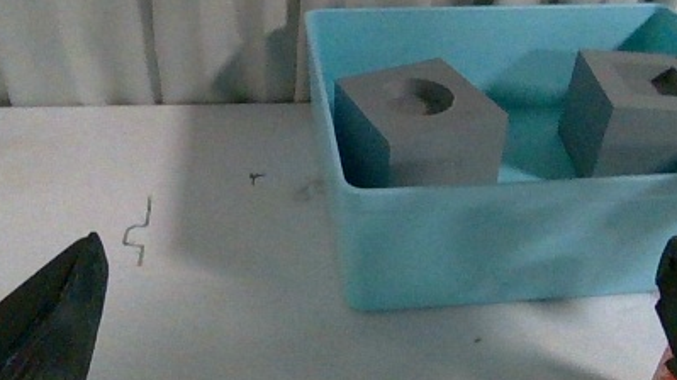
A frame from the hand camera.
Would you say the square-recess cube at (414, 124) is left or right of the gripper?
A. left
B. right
B

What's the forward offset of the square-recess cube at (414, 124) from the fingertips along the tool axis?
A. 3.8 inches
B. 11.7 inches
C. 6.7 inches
B

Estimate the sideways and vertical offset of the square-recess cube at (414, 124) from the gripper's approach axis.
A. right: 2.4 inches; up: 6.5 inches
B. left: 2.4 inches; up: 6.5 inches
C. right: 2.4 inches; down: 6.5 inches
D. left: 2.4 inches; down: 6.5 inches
C

